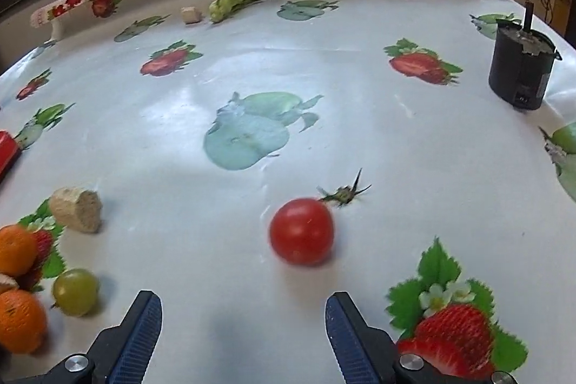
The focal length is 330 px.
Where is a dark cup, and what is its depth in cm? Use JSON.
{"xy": [508, 81], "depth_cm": 19.6}
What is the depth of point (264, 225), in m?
0.182
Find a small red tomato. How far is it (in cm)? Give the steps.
Location: (301, 225)
Opposite edges: (301, 198), (301, 264)
Size in the image = 264 - 198 = 66 px
Physical size: about 3.1 cm
Depth = focal length * physical size / size in the image = 330 * 3.1 / 66 = 15.5 cm
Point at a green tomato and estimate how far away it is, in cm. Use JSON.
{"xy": [75, 286], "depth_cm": 15.6}
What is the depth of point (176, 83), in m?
0.301
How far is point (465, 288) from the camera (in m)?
0.134
